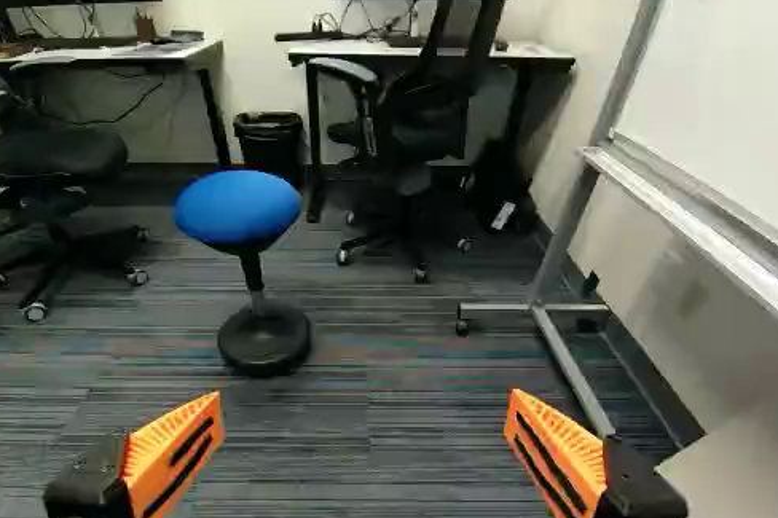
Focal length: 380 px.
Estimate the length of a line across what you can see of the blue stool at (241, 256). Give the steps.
True span ≈ 62.0 cm
Edges: (235, 170), (250, 375)
Apparent span = sqrt((250 - 235)^2 + (375 - 170)^2) = 206 px
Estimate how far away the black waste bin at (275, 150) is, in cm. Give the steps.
True span ≈ 32.9 cm
Edges: (243, 151), (301, 150)
Apparent span = sqrt((301 - 243)^2 + (151 - 150)^2) = 58 px
Distance = focal length * true span / apparent span = 380 * 32.9 / 58 = 215.6 cm
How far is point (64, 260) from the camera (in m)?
1.650
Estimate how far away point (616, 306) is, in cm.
136.6
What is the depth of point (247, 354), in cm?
123.2
